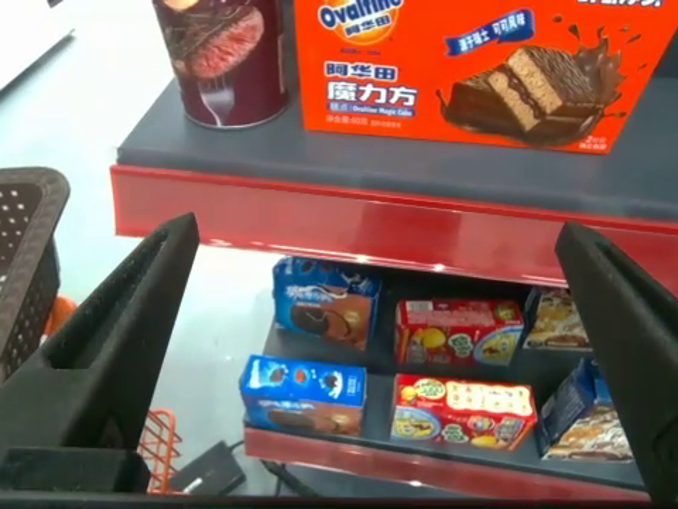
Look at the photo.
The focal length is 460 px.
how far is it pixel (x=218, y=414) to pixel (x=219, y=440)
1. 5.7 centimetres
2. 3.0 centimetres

1

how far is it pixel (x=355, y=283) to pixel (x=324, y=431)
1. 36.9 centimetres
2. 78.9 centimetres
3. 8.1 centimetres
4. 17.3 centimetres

4

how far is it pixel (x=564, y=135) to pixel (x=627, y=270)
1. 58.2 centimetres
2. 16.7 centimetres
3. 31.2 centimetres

2

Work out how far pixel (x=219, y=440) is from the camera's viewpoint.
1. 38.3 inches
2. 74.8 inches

1

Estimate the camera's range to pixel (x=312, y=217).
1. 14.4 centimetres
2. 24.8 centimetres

2

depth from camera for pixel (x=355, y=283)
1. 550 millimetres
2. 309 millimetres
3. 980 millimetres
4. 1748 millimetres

1

